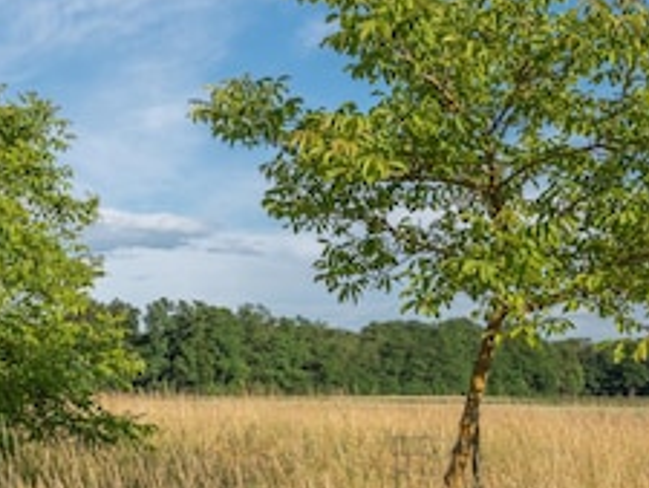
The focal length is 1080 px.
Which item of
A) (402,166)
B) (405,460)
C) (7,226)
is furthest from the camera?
(405,460)

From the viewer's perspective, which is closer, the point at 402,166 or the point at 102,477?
the point at 402,166

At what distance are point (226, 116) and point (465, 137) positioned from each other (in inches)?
83.1

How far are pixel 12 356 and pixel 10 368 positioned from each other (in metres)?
0.39

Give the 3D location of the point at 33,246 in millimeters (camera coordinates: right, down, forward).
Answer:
(-3372, 62, 12319)

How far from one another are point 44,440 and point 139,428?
3.74 feet

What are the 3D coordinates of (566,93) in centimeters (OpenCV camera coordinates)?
(197, -127, 953)

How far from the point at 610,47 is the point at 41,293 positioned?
21.6 feet

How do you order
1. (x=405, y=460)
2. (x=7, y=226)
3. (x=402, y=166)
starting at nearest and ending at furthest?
(x=402, y=166) < (x=7, y=226) < (x=405, y=460)

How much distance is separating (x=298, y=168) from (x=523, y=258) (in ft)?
8.33

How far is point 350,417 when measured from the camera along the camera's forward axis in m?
27.0

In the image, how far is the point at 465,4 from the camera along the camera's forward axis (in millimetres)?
9508

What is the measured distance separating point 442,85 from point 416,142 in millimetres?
543

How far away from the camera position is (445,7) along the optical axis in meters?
9.31

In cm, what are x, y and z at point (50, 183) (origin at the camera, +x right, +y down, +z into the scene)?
(-352, -76, 1367)

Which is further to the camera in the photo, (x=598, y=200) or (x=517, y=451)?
(x=517, y=451)

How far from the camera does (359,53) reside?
388 inches

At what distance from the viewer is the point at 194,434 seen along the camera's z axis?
21.9 metres

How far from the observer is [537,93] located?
9.59 m

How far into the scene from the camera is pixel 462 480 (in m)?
10.3

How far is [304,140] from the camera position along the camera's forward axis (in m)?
8.76

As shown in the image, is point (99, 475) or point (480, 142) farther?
point (99, 475)

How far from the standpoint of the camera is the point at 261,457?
17214 mm
